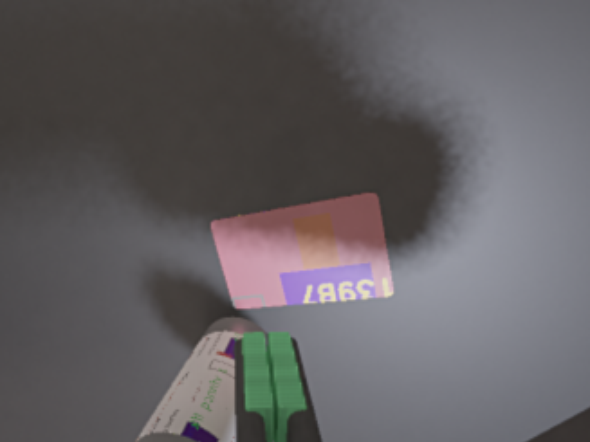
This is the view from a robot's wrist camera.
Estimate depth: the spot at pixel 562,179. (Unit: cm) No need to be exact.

around 18 cm

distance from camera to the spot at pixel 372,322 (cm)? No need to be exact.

around 21 cm

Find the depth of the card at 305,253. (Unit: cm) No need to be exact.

around 20 cm

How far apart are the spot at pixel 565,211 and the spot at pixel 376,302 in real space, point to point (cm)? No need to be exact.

around 9 cm

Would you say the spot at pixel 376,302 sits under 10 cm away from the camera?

no

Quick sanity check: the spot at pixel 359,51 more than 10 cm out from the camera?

yes

